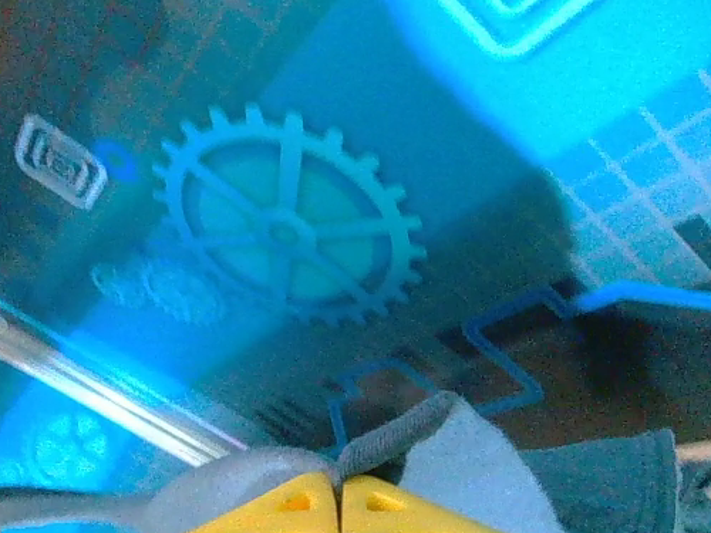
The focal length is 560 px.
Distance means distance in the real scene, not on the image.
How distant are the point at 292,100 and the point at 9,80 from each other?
282 mm

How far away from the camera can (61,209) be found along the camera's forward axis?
25.07 inches

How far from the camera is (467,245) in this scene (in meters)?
0.510

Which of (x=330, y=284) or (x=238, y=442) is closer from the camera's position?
(x=330, y=284)

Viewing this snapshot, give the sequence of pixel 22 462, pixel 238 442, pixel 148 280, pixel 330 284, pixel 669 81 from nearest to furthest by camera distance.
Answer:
pixel 669 81, pixel 330 284, pixel 148 280, pixel 22 462, pixel 238 442

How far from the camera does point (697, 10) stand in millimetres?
330

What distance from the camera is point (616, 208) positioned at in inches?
17.27

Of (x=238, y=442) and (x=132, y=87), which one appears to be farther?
(x=238, y=442)

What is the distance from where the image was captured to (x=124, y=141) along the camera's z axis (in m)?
0.531

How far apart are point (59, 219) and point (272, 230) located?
0.931 ft

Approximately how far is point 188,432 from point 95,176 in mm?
591

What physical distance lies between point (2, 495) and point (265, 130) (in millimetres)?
454

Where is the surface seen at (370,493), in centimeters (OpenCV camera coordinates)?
(0.2, 3.3, 8.0)

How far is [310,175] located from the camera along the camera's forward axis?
0.501 metres

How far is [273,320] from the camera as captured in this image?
0.684 metres

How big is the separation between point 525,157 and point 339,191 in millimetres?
162

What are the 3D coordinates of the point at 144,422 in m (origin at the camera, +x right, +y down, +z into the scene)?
(-0.388, 0.287, 0.990)

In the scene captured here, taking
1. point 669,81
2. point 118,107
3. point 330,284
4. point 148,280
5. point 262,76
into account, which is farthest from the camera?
point 148,280

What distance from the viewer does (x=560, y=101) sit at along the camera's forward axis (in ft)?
1.281

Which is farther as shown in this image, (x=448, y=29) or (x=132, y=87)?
(x=132, y=87)

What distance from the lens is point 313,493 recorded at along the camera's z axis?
80 millimetres

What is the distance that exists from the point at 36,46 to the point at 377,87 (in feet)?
0.990

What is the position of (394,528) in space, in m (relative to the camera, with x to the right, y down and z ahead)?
(0.005, 0.034, 0.070)
